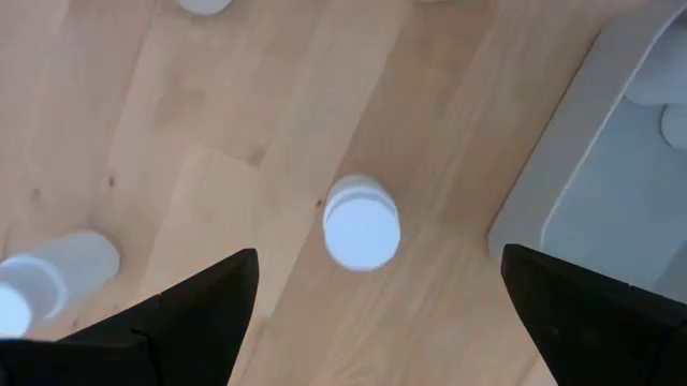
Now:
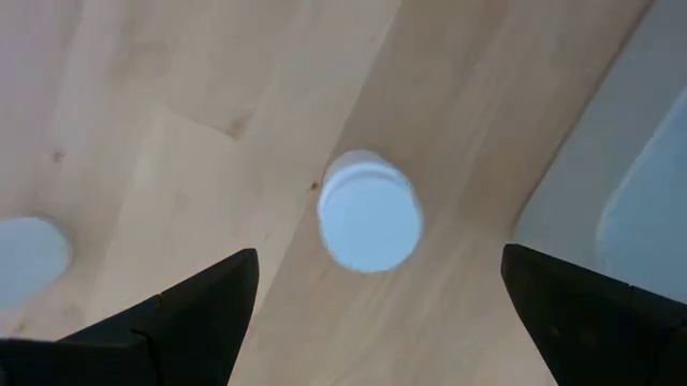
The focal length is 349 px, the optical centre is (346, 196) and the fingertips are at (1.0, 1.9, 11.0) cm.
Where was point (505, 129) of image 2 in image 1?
[475, 154]
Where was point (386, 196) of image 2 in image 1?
[374, 211]
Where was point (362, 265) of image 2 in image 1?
[357, 266]
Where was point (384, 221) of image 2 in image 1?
[372, 229]
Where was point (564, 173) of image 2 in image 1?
[525, 187]
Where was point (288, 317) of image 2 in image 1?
[300, 313]
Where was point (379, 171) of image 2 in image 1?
[370, 191]
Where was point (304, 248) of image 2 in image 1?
[313, 252]
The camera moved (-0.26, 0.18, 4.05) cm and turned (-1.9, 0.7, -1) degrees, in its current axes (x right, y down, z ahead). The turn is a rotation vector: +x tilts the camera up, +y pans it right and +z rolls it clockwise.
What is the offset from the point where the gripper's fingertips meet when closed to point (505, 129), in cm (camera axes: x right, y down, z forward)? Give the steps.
In image 1: (475, 154)
Lens distortion: small
Without the rotation = (475, 154) rotated by (1.9, -0.7, 1) degrees = (472, 145)
Disparity in x = 472 − 505 = -33 px
Pixels from centre = 472 − 346 = 126 px
Depth = (focal length × move right − pixels from centre × move ahead) / disparity = (349 × (-0.26) − 126 × 4.05) / (-33) = (-90.74 − 510.3) / (-33) = -601.04 / (-33) = 18.2 cm
Right of the camera = (x − centre x) × depth / focal length = (505 − 346) × 18.2 / 349 = 8.3 cm
Down from the camera = (y − centre y) × depth / focal length = (129 − 196) × 18.2 / 349 = -3.5 cm
From the fingertips = (right, down, depth) − fingertips = (8.3, -3.5, 18.2) − (1.0, 1.9, 11.0) = (7.3, -5.4, 7.2) cm
Between the fingers? no
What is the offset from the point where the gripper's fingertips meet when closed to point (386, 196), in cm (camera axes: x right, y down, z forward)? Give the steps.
In image 1: (374, 211)
Lens distortion: small
Without the rotation = (374, 211) rotated by (1.9, -0.7, 1) degrees = (370, 200)
Disparity in x = 370 − 386 = -16 px
Pixels from centre = 370 − 346 = 24 px
Depth = (focal length × move right − pixels from centre × move ahead) / disparity = (349 × (-0.26) − 24 × 4.05) / (-16) = (-90.74 − 97.2) / (-16) = -187.94 / (-16) = 11.7 cm
Right of the camera = (x − centre x) × depth / focal length = (386 − 346) × 11.7 / 349 = 1.3 cm
Down from the camera = (y − centre y) × depth / focal length = (196 − 196) × 11.7 / 349 = 0.0 cm
From the fingertips = (right, down, depth) − fingertips = (1.3, 0.0, 11.7) − (1.0, 1.9, 11.0) = (0.3, -1.9, 0.7) cm
Between the fingers? maybe
